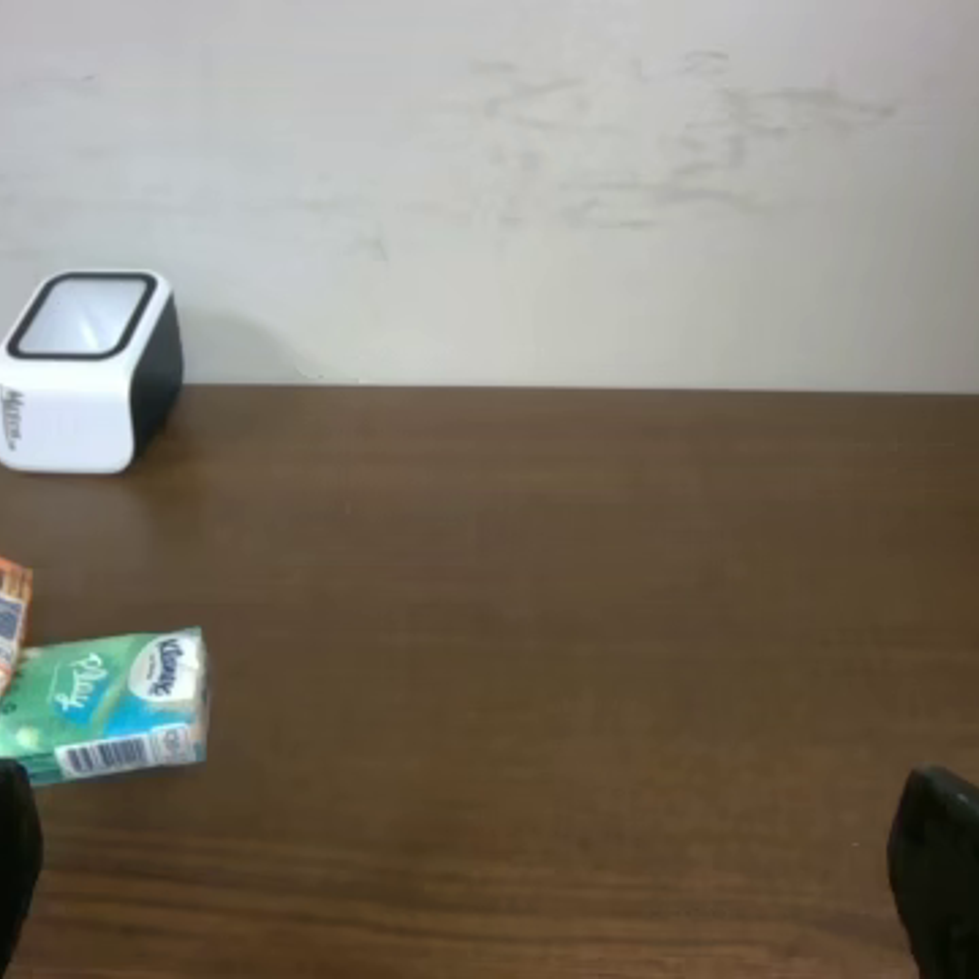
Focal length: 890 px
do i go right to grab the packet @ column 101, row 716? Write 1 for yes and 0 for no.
0
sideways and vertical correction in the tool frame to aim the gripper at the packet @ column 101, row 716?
You'd move 12.8 cm to the left and 13.2 cm down.
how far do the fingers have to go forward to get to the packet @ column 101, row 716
17.7 cm or so.
